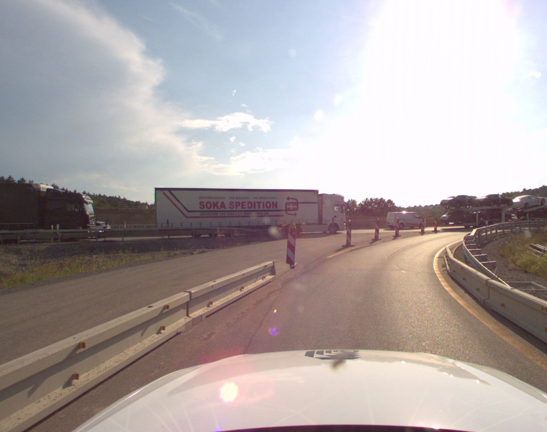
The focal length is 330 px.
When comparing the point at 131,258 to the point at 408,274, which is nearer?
the point at 408,274

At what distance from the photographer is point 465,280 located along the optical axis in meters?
7.51

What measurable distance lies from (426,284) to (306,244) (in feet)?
39.9

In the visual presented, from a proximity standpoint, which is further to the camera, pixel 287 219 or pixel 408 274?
pixel 287 219

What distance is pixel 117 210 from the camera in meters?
50.8

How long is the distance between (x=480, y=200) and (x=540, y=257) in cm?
3071

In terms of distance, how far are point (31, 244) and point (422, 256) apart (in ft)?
78.0

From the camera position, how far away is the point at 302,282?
8357mm

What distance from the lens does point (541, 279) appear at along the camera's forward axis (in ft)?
26.6

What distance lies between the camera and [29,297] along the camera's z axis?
24.2ft

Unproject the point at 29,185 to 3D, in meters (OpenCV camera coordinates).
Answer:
(-16.36, -2.01, 25.95)

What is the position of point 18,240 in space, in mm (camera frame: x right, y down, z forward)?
(-15280, 1549, 23196)

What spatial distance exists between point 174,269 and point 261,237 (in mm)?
15332

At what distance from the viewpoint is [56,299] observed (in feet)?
23.7

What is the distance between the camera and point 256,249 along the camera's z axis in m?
17.8

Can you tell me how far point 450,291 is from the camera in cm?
701

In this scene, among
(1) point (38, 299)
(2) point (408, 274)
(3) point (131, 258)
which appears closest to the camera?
(1) point (38, 299)

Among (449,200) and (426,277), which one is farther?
(449,200)

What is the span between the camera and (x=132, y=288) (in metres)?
8.02

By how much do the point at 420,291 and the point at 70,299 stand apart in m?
7.19

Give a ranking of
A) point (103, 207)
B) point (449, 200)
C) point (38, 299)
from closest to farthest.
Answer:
1. point (38, 299)
2. point (449, 200)
3. point (103, 207)

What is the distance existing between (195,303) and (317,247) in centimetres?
1390

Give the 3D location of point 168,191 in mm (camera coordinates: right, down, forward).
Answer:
(-7981, -1913, 27868)
